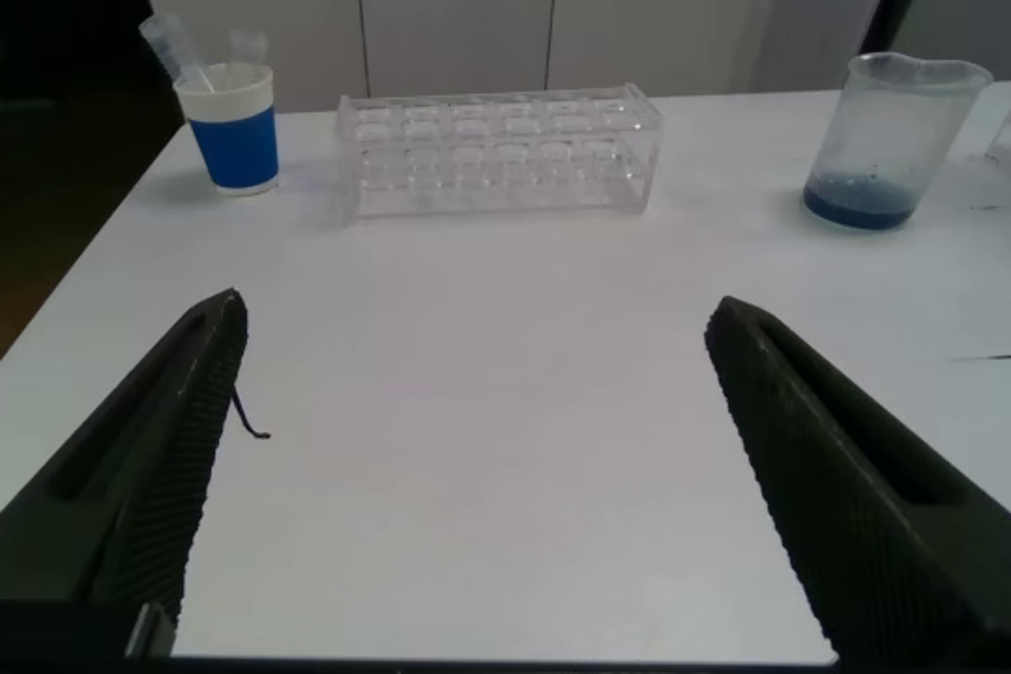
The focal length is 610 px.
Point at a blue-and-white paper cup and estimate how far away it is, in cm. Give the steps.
Location: (229, 113)
Opposite edges: (222, 64), (231, 193)
Size in pixels = √((231 − 222)² + (193 − 64)²) = 129 px
True size ≈ 10.6 cm
Depth = focal length × true size / size in pixels = 610 × 10.6 / 129 = 50.1 cm
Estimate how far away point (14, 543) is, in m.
0.07
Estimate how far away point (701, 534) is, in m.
0.27
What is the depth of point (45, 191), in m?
2.25
